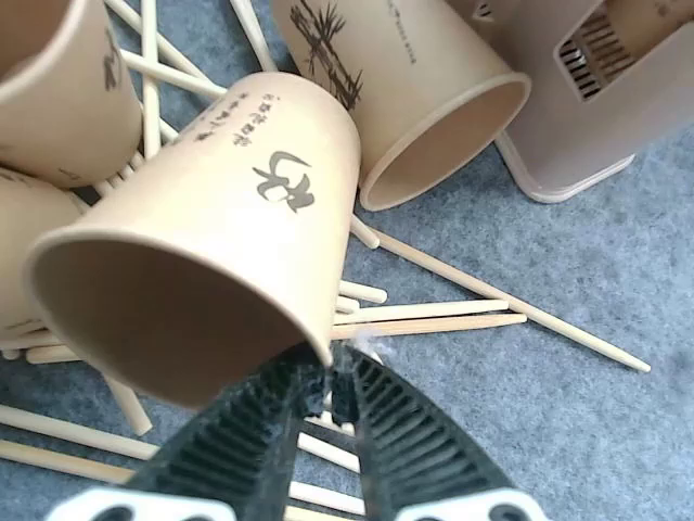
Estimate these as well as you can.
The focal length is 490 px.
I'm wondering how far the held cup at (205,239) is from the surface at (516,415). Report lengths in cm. 16.7
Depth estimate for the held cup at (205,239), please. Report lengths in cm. 9.7
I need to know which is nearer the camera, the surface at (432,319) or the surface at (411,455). surface at (411,455)
